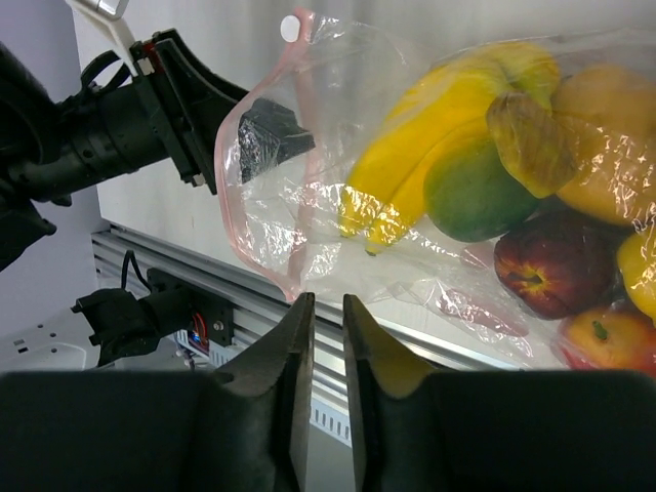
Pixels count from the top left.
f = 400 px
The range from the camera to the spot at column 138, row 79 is 243 millimeters.
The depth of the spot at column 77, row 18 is 617 millimeters.
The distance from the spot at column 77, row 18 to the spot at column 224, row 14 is 357 millimeters.
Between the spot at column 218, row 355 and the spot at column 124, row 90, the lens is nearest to the spot at column 124, row 90.
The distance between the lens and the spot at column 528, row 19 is 264 millimeters.
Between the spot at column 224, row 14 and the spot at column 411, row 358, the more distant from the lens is the spot at column 224, row 14.
